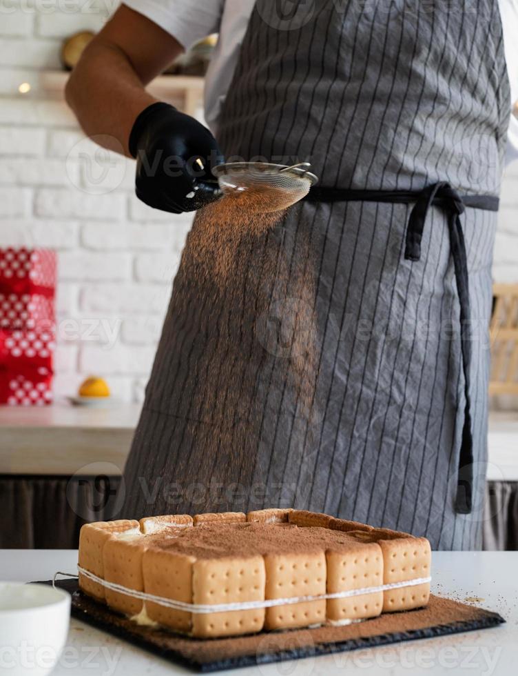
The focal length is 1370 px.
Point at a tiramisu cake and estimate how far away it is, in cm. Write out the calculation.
Location: (252, 570)
Edges: (78, 567), (428, 572)
Size in the image = sqrt((428 - 78)^2 + (572 - 567)^2) = 350 px
Actual size ≈ 29.1 cm
Distance from the camera = focal length * actual size / size in the image = 1370 * 29.1 / 350 = 113.9 cm
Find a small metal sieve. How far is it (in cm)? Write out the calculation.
Location: (264, 183)
Edges: (218, 180), (313, 184)
Size in the image = sqrt((313 - 218)^2 + (184 - 180)^2) = 95 px
Actual size ≈ 10.3 cm
Distance from the camera = focal length * actual size / size in the image = 1370 * 10.3 / 95 = 148.5 cm
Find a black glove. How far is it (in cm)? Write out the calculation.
Location: (173, 159)
Edges: (152, 104), (193, 210)
Size in the image = sqrt((193 - 152)^2 + (210 - 104)^2) = 114 px
Actual size ≈ 12.8 cm
Distance from the camera = focal length * actual size / size in the image = 1370 * 12.8 / 114 = 153.8 cm
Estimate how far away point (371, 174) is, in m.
1.641
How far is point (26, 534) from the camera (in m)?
2.195
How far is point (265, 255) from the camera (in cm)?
163.6
